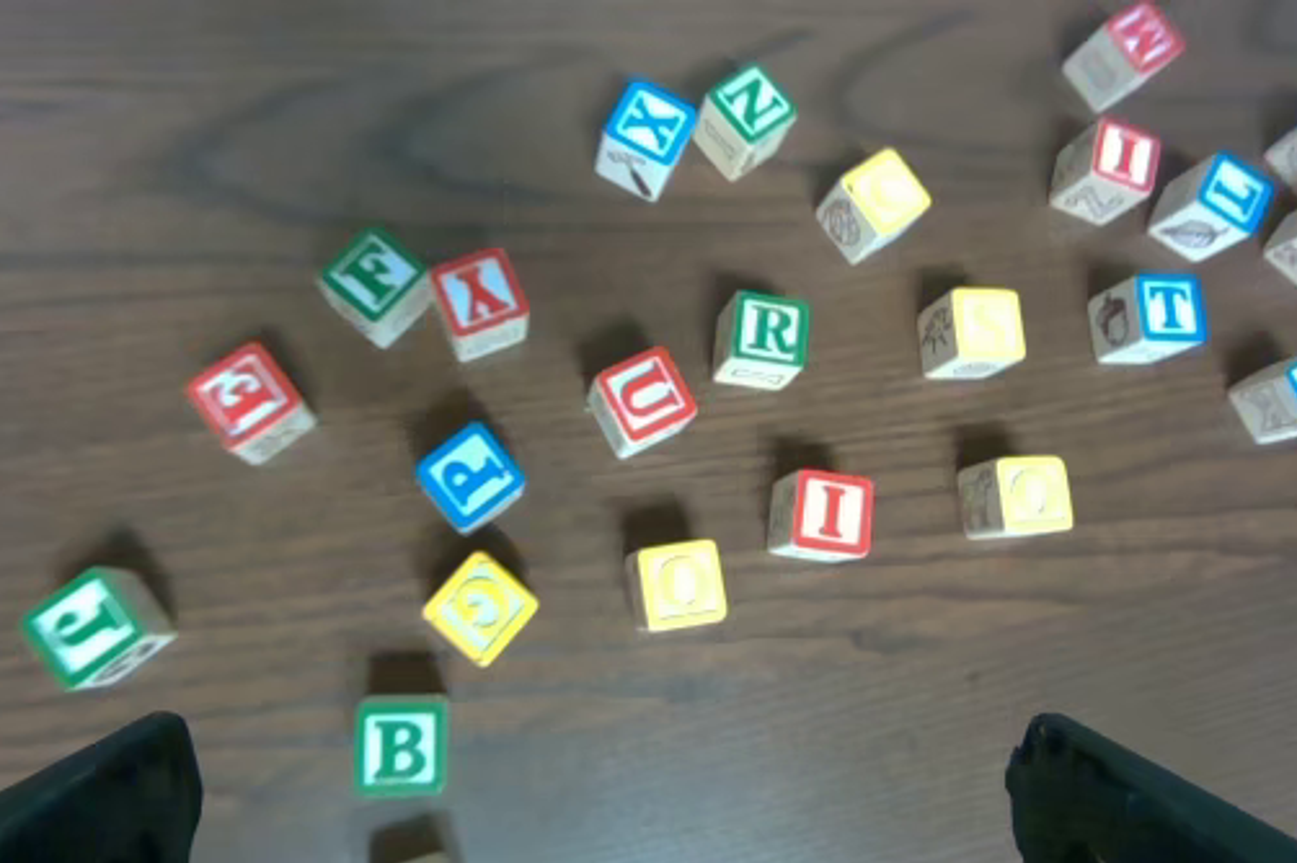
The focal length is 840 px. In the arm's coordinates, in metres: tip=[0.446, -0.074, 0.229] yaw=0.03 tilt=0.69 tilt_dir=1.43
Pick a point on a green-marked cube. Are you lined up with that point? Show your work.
Green-marked cube: pixel (399, 722)
Spot straight below the gripper: (506, 684)
Offset right in the image ≈ -0.037 m
Offset up in the image ≈ -0.012 m
Image right, in the arm's axes = (cos(yaw), sin(yaw)) = (cos(0.03), sin(0.03)) = (1.000, 0.030)
Image up, in the arm's axes = (-sin(yaw), cos(yaw)) = (-0.030, 1.000)
Move = offset right × image right + offset up × image up = -0.037 × (1.000, 0.030) + (-0.012) × (-0.030, 1.000) = (-0.037, -0.013) m
Target = tip + move = (0.446, -0.074) + (-0.037, -0.013) = (0.409, -0.087) m
Distance to move = √((-0.037)² + (-0.013)²) = 0.039 m
Lined up (within 0.02 m)? 0.039 ≥ 0.02, so no
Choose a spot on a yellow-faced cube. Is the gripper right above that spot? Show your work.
Yellow-faced cube: pixel (479, 608)
Spot straight below the gripper: (506, 684)
Offset right in the image ≈ -0.011 m
Offset up in the image ≈ 0.026 m
Image right, in the arm's axes = (cos(yaw), sin(yaw)) = (cos(0.03), sin(0.03)) = (1.000, 0.030)
Image up, in the arm's axes = (-sin(yaw), cos(yaw)) = (-0.030, 1.000)
Move = offset right × image right + offset up × image up = -0.011 × (1.000, 0.030) + 0.026 × (-0.030, 1.000) = (-0.012, 0.026) m
Target = tip + move = (0.446, -0.074) + (-0.012, 0.026) = (0.434, -0.048) m
Distance to move = √((-0.012)² + 0.026²) = 0.029 m
Lined up (within 0.02 m)? 0.029 ≥ 0.02, so no
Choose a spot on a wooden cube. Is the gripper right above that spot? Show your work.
Wooden cube: pixel (102, 629)
Spot straight below the gripper: (506, 684)
Offset right in the image ≈ -0.138 m
Offset up in the image ≈ 0.017 m
Image right, in the arm's axes = (cos(yaw), sin(yaw)) = (cos(0.03), sin(0.03)) = (1.000, 0.030)
Image up, in the arm's axes = (-sin(yaw), cos(yaw)) = (-0.030, 1.000)
Move = offset right × image right + offset up × image up = -0.138 × (1.000, 0.030) + 0.017 × (-0.030, 1.000) = (-0.139, 0.013) m
Target = tip + move = (0.446, -0.074) + (-0.139, 0.013) = (0.307, -0.061) m
Distance to move = √((-0.139)² + 0.013²) = 0.140 m
Lined up (within 0.02 m)? 0.140 ≥ 0.02, so no
